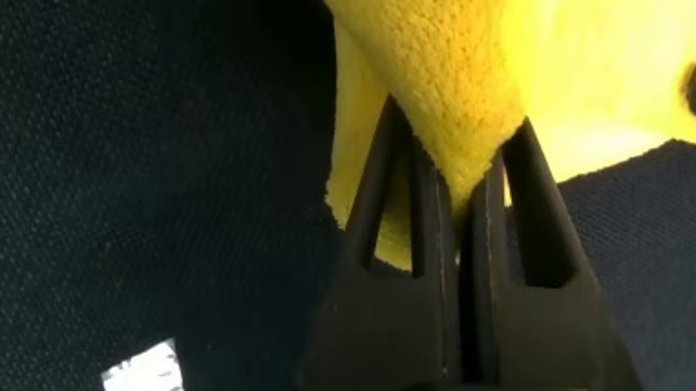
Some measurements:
How far is pixel (35, 121) from me, looking through this camera?
Options: 120 mm | 65 mm
120 mm
Report the depth value at pixel (189, 194).
Options: 65 mm | 136 mm | 286 mm | 600 mm
136 mm
For this image, determine the depth of pixel (439, 273).
Options: 43 mm | 64 mm | 147 mm | 97 mm
97 mm
Now find how far pixel (439, 273) is from pixel (295, 181).
Options: 36 mm | 94 mm | 58 mm
58 mm
So how far away from us is pixel (304, 238) in this picture?
Options: 69 mm | 151 mm | 729 mm | 332 mm
151 mm
Not the pixel distance, the real one: how far is pixel (225, 256) from pixel (35, 121)?
Options: 111 mm | 51 mm
51 mm
